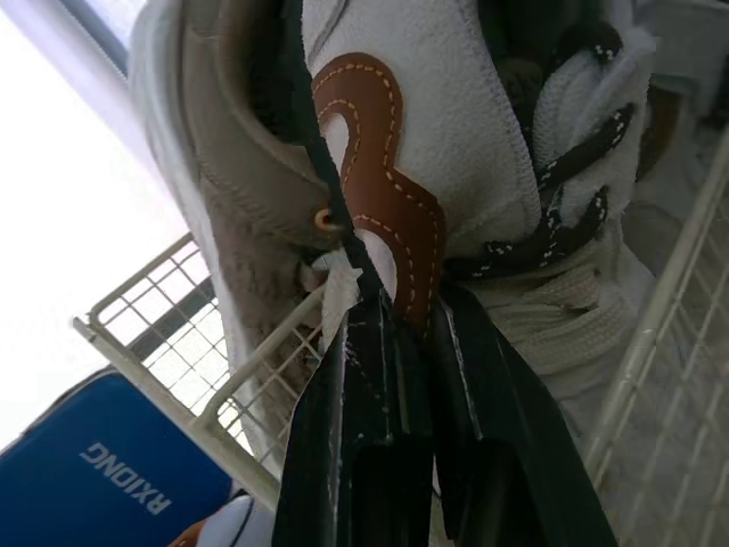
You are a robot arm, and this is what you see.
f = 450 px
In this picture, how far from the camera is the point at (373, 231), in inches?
3.0 inches
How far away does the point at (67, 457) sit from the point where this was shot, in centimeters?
41.4 centimeters
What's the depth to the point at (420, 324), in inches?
3.0 inches
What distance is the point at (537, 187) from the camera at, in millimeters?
87 millimeters
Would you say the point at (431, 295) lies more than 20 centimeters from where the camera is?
no
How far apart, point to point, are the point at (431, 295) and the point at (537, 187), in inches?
1.3 inches
